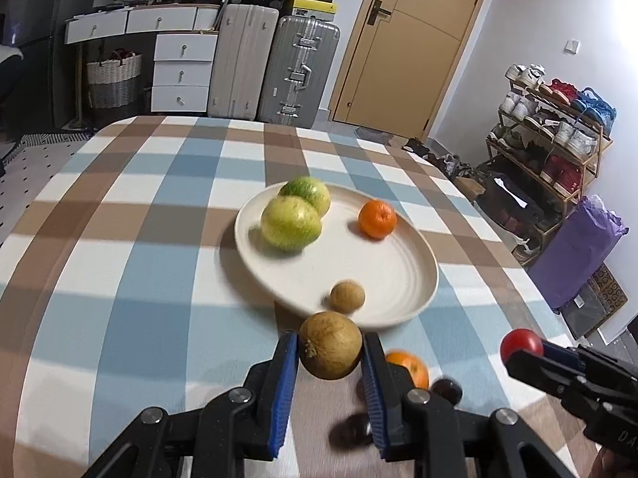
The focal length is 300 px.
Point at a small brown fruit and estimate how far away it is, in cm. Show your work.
Pixel: (347, 296)
Edges: (332, 287), (361, 306)
Apparent span = √((361 − 332)² + (306 − 287)²) = 35 px
Actual span ≈ 2.7 cm
Depth = focal length × actual span ÷ apparent span = 300 × 2.7 ÷ 35 = 23.1 cm
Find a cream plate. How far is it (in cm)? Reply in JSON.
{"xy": [385, 269], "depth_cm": 29.4}
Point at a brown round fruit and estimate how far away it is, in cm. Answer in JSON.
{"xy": [330, 351], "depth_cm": 11.0}
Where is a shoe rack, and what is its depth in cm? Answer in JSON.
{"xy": [549, 126], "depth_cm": 105.3}
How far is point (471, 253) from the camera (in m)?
0.38
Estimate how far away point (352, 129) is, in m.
2.10
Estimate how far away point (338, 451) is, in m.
0.16
